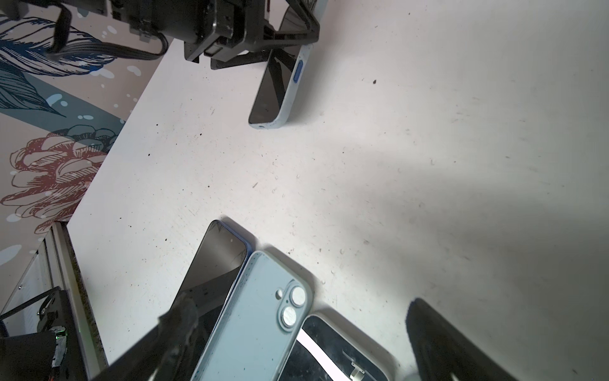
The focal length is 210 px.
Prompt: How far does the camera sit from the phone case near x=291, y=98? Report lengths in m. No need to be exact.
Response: 0.22 m

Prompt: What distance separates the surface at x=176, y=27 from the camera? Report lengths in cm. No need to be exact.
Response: 16 cm

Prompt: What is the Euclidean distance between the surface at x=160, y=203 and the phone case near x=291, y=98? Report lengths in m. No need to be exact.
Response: 0.25 m

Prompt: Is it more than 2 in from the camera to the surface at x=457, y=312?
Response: yep

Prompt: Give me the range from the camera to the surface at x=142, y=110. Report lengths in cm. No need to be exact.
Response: 45 cm

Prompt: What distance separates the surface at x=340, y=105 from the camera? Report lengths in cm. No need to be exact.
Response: 23 cm

